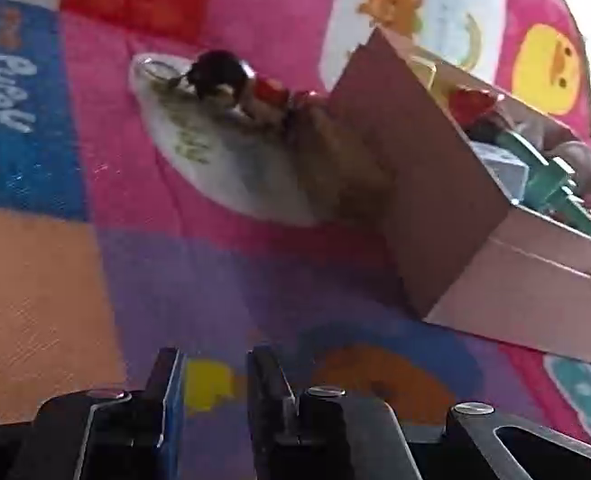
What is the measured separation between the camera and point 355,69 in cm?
41.4

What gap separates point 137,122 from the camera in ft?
1.01

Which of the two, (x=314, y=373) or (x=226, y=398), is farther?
(x=314, y=373)

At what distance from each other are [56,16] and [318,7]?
0.656 feet

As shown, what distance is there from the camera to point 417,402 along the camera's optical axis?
0.830ft

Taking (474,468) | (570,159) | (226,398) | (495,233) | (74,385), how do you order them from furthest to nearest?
(570,159)
(495,233)
(226,398)
(74,385)
(474,468)

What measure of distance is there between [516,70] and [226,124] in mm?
381

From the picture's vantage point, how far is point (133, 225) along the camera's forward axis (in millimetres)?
247

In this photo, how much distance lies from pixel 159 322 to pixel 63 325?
3.4 cm

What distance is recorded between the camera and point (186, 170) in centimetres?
29.6

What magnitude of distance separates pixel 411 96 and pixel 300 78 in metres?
0.14

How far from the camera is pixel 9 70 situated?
28.5 centimetres

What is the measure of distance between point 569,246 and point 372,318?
97mm

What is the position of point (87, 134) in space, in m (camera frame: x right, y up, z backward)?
(-0.089, 0.045, -0.278)

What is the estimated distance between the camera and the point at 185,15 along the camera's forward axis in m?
0.42

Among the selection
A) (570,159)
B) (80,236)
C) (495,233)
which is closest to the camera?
(80,236)

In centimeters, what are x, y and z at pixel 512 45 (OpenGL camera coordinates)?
(21.1, 18.2, -60.7)

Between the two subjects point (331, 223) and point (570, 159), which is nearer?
point (331, 223)

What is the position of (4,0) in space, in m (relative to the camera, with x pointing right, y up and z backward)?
(-0.161, 0.134, -0.338)

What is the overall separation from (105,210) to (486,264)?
159 millimetres

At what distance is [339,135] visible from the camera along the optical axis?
1.179 ft

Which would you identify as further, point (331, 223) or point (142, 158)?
point (331, 223)

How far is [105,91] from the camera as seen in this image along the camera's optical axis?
0.31 meters
